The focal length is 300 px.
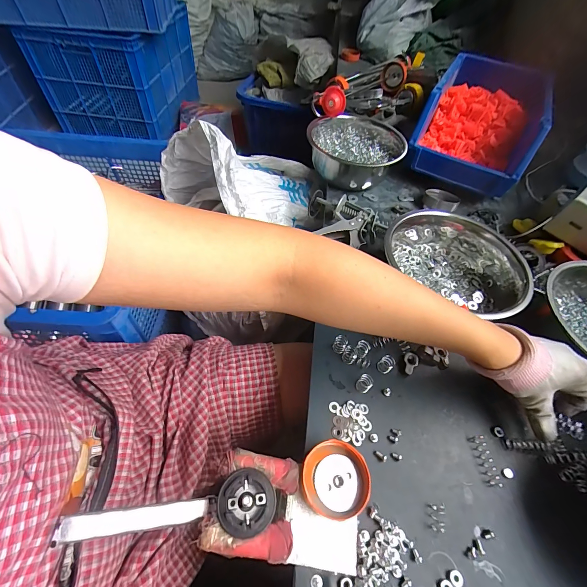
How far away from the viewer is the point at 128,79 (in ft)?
4.023

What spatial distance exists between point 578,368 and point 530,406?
5.7 cm

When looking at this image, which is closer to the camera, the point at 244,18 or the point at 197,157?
the point at 197,157

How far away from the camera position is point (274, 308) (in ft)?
0.916

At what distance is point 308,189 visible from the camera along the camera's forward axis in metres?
0.614

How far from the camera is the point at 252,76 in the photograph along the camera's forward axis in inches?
46.86

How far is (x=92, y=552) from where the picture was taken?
279mm

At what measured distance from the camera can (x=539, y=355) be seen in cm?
28.2

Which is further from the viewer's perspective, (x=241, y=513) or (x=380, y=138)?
(x=380, y=138)

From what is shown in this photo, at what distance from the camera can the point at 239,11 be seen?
132.6 centimetres

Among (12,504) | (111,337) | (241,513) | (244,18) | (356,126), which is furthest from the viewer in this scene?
(244,18)

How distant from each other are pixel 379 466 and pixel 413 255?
294 millimetres

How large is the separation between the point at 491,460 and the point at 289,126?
3.895ft

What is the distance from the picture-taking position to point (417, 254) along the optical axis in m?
0.468

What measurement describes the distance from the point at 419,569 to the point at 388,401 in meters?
0.143

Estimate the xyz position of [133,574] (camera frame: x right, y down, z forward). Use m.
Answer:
(-0.169, 0.296, 0.317)

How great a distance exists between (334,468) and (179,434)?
208 millimetres

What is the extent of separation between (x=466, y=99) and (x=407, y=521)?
2.320 feet

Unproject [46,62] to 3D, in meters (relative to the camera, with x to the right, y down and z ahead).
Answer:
(-0.967, -0.902, 1.171)

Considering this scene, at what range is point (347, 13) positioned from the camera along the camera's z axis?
3.572 ft

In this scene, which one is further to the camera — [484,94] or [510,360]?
[484,94]

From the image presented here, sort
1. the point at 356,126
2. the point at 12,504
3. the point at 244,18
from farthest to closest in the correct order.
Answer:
the point at 244,18
the point at 356,126
the point at 12,504

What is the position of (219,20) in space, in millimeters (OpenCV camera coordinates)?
(-356, -1303, 1441)
